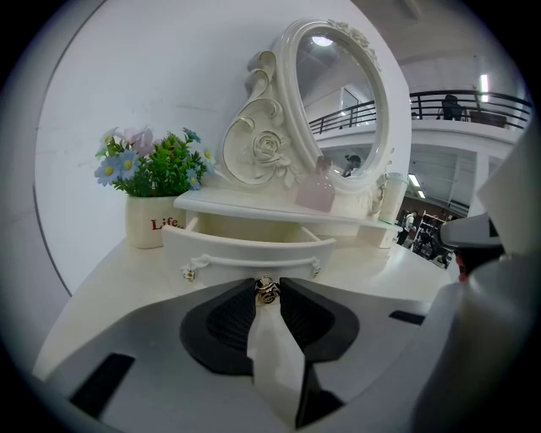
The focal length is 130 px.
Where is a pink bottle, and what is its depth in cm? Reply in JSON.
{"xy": [316, 191], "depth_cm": 22.7}
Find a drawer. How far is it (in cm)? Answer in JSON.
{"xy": [218, 249], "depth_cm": 9.5}
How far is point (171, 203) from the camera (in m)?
0.160
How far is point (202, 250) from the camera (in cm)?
9.4
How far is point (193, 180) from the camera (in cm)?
16.6
